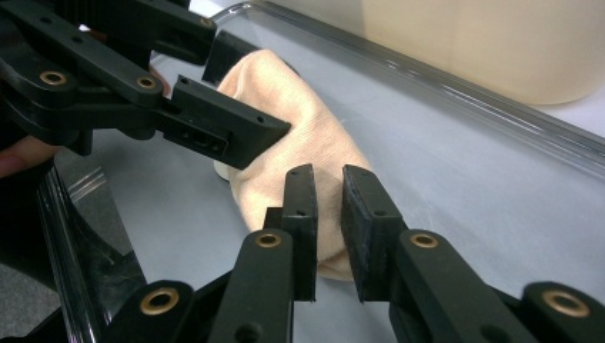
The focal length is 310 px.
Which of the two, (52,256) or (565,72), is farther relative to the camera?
(52,256)

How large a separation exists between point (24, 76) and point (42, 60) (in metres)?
0.010

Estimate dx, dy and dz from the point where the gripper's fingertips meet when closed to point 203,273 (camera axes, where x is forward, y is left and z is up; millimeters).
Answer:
(15, 49, -34)

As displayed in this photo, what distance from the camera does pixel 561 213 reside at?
0.112 meters

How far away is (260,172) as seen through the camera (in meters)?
0.104

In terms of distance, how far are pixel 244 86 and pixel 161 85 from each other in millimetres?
30

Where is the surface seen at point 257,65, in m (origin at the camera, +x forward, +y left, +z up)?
(0.116, 0.016, 0.040)

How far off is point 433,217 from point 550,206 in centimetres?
4.2

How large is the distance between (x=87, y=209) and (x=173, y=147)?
0.055m

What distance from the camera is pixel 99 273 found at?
13.9cm

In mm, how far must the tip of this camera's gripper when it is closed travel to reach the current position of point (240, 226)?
47

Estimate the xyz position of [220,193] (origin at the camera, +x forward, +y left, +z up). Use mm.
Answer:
(152, 40, -10)

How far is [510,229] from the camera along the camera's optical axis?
113mm

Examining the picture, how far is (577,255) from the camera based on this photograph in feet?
0.339

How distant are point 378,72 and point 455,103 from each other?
48 millimetres

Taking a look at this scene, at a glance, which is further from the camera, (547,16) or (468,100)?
(468,100)

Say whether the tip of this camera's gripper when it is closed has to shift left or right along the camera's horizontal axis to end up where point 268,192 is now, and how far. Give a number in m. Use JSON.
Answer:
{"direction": "left", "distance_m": 0.020}

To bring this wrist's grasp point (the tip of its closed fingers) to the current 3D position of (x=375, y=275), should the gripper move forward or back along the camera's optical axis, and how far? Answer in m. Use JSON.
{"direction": "back", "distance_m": 0.040}

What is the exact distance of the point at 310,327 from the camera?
4.25 inches

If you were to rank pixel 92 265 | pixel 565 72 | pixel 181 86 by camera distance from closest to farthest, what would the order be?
pixel 181 86 → pixel 565 72 → pixel 92 265

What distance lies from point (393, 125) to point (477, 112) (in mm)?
39

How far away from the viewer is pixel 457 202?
12.3 cm

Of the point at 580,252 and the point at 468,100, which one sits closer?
the point at 580,252

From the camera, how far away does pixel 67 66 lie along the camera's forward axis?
0.307 feet

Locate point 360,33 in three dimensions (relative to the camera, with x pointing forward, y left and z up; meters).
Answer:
(0.192, -0.037, 0.086)

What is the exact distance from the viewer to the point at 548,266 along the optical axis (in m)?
0.103

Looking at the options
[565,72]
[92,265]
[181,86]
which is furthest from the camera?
[92,265]
